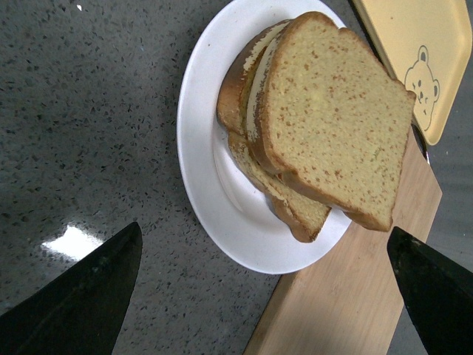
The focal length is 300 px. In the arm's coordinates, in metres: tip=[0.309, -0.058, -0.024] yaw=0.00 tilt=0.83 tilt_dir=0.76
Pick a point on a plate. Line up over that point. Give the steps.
Plate: pixel (233, 212)
Going straight down, the gripper lands at: (156, 212)
Offset right in the image: about 0.035 m
Offset up in the image: about 0.000 m
Image right, in the arm's axes = (cos(yaw), sin(yaw)) = (cos(0.00), sin(0.00)) = (1.000, 0.000)
Image up, in the arm's axes = (-sin(yaw), cos(yaw)) = (0.000, 1.000)
Move = offset right * image right + offset up * image up = 0.035 * (1.000, 0.000) + 0.000 * (0.000, 1.000) = (0.035, 0.000) m
Goal = tip + move = (0.309, -0.058) + (0.035, 0.000) = (0.344, -0.058) m
Length of the move = sqrt(0.035^2 + 0.000^2) = 0.035 m
Lined up before the move (within 0.02 m)? 0.035 >= 0.02, so no
